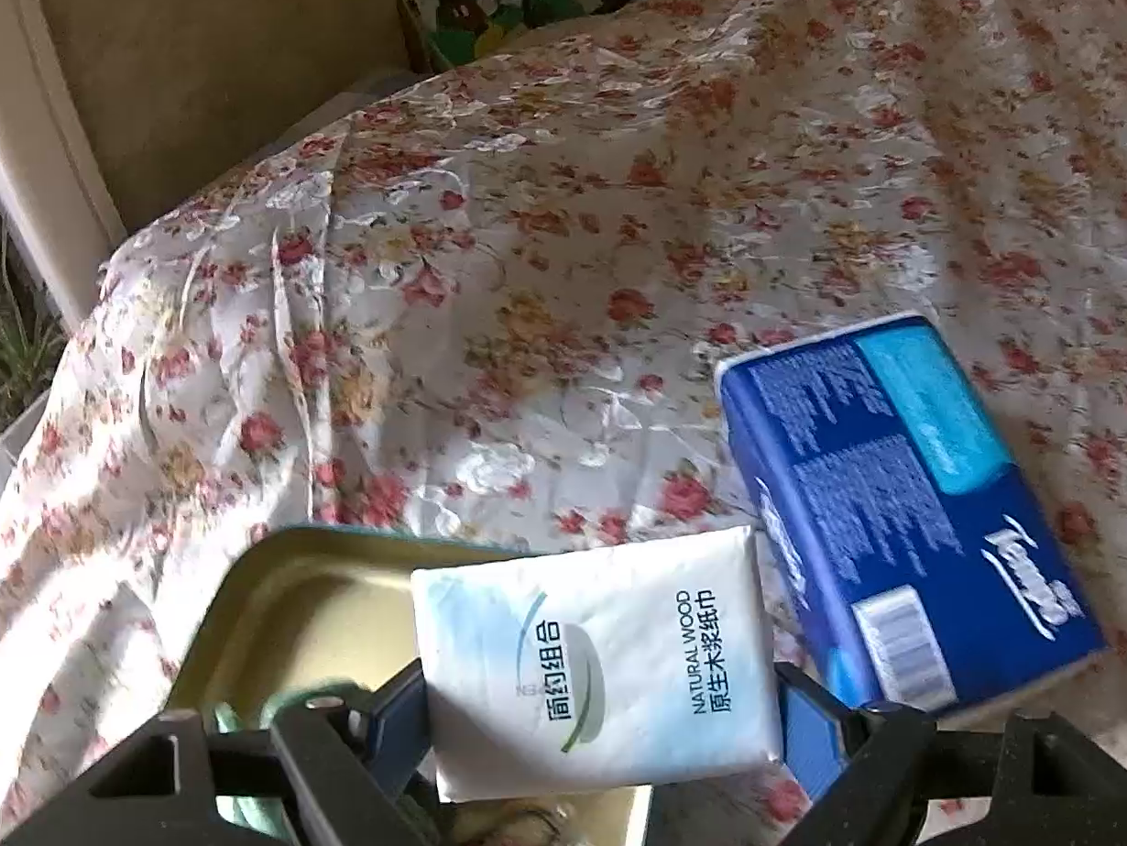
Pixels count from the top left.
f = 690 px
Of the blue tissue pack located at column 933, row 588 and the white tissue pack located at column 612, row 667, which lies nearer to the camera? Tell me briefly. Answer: Should be the white tissue pack.
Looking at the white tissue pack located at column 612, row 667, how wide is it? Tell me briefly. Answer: About 4.3 centimeters across.
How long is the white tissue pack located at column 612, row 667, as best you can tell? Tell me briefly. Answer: Around 6.2 centimeters long.
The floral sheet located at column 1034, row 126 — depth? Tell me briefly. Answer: Estimated at 42.4 centimeters.
